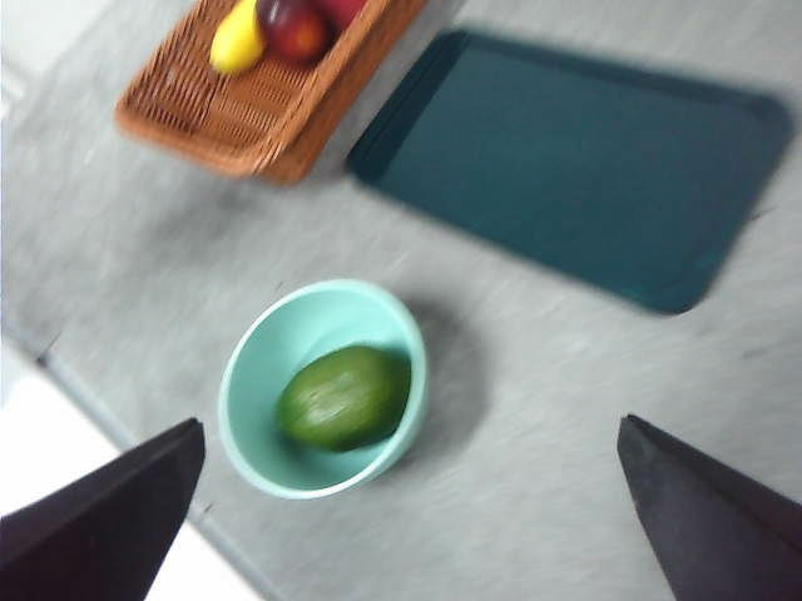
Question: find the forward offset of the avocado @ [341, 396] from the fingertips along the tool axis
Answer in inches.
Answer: 6.0 inches ahead.

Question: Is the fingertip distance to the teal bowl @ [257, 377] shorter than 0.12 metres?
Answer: nope

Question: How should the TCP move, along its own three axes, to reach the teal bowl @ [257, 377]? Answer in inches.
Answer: The TCP reaches the teal bowl @ [257, 377] after a tool-frame translation of 3.6 inches to the left, 3.6 inches down and 7.5 inches forward.

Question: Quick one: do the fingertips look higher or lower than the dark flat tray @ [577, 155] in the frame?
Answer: The fingertips are lower in the frame.

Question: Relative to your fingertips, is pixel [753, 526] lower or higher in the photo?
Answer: Pixel [753, 526] is lower in the photo.

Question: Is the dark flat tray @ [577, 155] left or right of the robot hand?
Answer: My answer: right.

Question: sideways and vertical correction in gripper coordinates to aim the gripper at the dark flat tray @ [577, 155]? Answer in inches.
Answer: The in-plane displacement from the gripper axis to the dark flat tray @ [577, 155] amounts to 4.3 inches to the right and 1.0 inches up.

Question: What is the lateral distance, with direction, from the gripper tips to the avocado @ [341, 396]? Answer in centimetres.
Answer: Roughly 3.7 centimetres to the left.

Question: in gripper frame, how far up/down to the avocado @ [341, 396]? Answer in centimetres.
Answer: The TCP, moving up or down in the end effector's frame to center on the avocado @ [341, 396], needs to go 8.3 centimetres down.

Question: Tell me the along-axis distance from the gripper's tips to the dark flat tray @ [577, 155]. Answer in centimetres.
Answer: The dark flat tray @ [577, 155] is 27.6 centimetres ahead.

